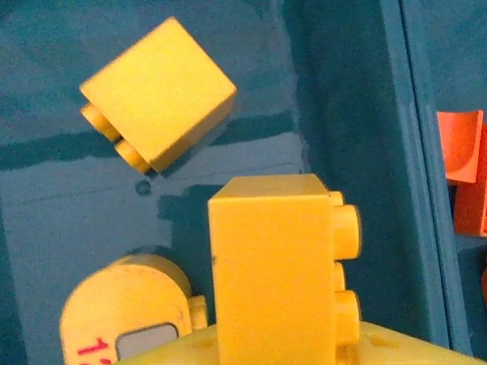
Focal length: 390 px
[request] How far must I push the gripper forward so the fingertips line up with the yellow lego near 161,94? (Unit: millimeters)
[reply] 58 millimeters
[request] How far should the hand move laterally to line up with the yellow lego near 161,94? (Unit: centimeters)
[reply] left: 4.1 centimeters
